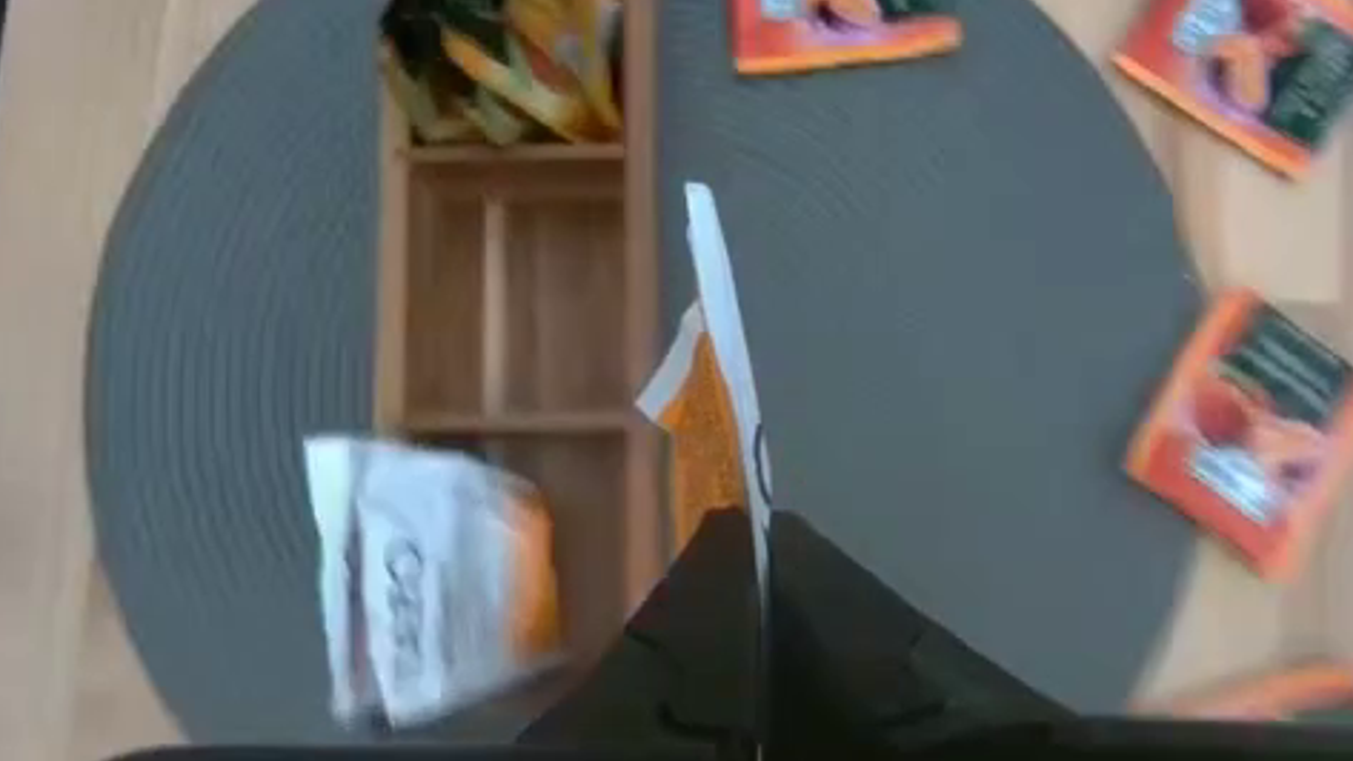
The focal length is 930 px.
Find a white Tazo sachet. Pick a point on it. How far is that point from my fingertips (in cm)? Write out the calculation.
Where the fingertips would meet: at (750, 552), depth: about 10.9 cm
White Tazo sachet: at (436, 573), depth: about 22.3 cm
Ahead = object depth - fingertip depth = 22.3 - 10.9 = 11.4 cm
Right of the fingertips: about -6.5 cm
Down from the fingertips: about 2.5 cm
Total distance = sqrt(ahead^2 + right^2 + down^2) = sqrt(11.4^2 + (-6.5)^2 + 2.5^2) = 13.4 cm
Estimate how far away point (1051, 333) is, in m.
0.305
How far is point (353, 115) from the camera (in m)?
0.315
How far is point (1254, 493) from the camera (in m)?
0.293
